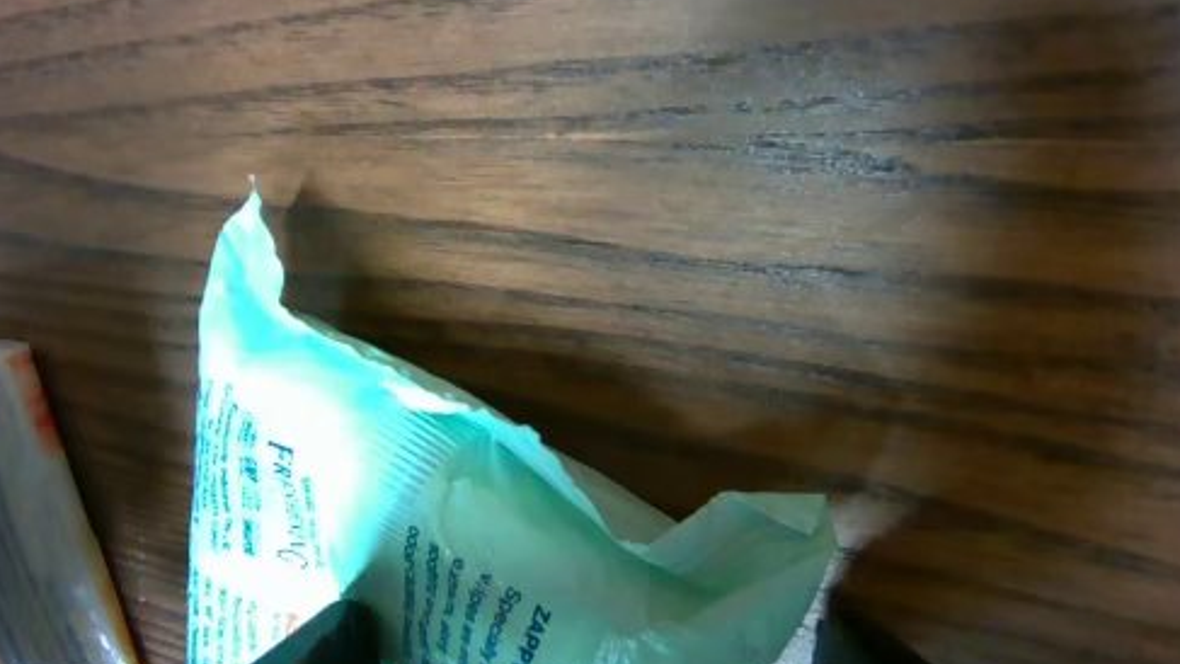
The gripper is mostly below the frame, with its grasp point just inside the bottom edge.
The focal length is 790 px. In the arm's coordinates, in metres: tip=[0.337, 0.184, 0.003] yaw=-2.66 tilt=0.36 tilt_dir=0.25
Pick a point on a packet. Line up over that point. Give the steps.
Packet: pixel (464, 556)
Going straight down, the gripper lands at: (601, 644)
Offset right in the picture: about -0.010 m
Offset up in the picture: about 0.019 m
Picture right, in the arm's axes = (cos(yaw), sin(yaw)) = (cos(-2.66), sin(-2.66)) = (-0.886, -0.463)
Picture up, in the arm's axes = (-sin(yaw), cos(yaw)) = (0.463, -0.886)
Move = offset right * picture right + offset up * picture up = -0.010 * (-0.886, -0.463) + 0.019 * (0.463, -0.886) = (0.018, -0.012) m
Target = tip + move = (0.337, 0.184) + (0.018, -0.012) = (0.355, 0.172) m
Length of the move = sqrt(0.018^2 + (-0.012)^2) = 0.022 m
Lined up to begin with (within 0.02 m)? 0.022 >= 0.02, so no
